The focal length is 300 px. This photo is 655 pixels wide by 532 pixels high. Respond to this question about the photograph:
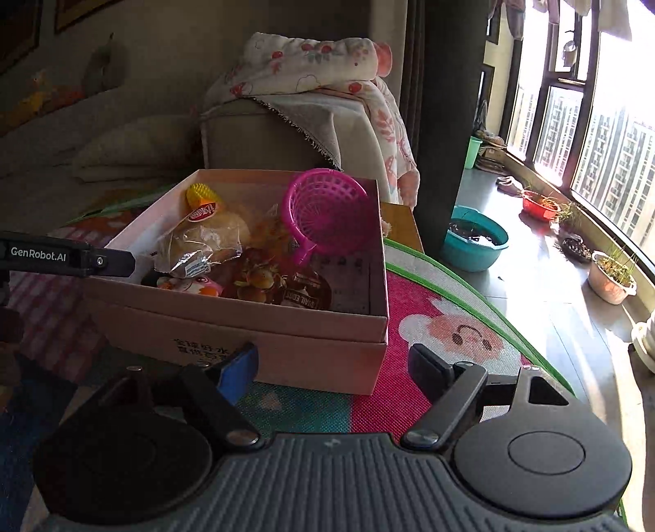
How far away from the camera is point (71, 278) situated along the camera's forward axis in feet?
0.783

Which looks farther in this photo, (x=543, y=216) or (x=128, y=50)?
(x=543, y=216)

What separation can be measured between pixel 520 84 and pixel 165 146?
11.763 feet

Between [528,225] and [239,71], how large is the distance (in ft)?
6.545

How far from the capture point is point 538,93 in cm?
207.5

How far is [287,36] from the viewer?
3.009 feet

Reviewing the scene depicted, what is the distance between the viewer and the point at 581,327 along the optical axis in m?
1.001

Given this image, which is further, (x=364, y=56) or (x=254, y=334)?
(x=364, y=56)

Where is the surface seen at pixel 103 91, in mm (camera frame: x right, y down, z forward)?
(-1048, -846, 907)

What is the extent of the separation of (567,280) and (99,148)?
2.033 m

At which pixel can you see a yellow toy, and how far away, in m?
[201, 197], 0.264 m

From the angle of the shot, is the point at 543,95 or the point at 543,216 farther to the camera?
the point at 543,95

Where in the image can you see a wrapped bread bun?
[197, 242]

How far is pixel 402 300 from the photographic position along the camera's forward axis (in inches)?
9.96

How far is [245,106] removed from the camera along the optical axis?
15.10 inches

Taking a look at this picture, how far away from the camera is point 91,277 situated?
146 millimetres

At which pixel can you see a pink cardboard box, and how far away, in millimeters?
(287, 352), 141 millimeters

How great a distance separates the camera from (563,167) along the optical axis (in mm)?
1961

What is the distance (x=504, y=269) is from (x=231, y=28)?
64.32 inches

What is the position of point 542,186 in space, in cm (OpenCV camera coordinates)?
(181.7, -76.5, 210.0)

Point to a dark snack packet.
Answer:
(287, 287)

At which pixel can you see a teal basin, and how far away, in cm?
(474, 246), 111.7 cm

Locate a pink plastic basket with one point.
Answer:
[328, 209]
